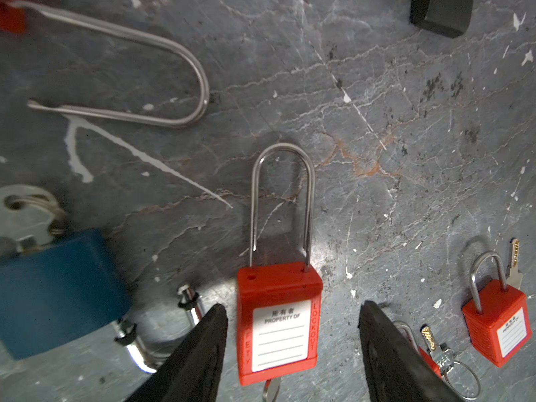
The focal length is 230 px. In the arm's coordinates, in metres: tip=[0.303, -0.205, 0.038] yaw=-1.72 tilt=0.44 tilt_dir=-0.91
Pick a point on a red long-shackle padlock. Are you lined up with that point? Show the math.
Red long-shackle padlock: pixel (278, 334)
Going straight down, the gripper lands at: (285, 307)
Gap right in the image ≈ -0.003 m
Gap up in the image ≈ -0.013 m
Image right, in the arm's axes = (cos(yaw), sin(yaw)) = (cos(-1.72), sin(-1.72)) = (-0.149, -0.989)
Image up, in the arm's axes = (-sin(yaw), cos(yaw)) = (0.989, -0.149)
Move = gap right × image right + gap up × image up = -0.003 × (-0.149, -0.989) + (-0.013) × (0.989, -0.149) = (-0.012, 0.005) m
Goal = tip + move = (0.303, -0.205) + (-0.012, 0.005) = (0.291, -0.200) m
Length of the move = √((-0.012)² + 0.005²) = 0.013 m
Lined up (within 0.02 m)? 0.013 < 0.02, so yes
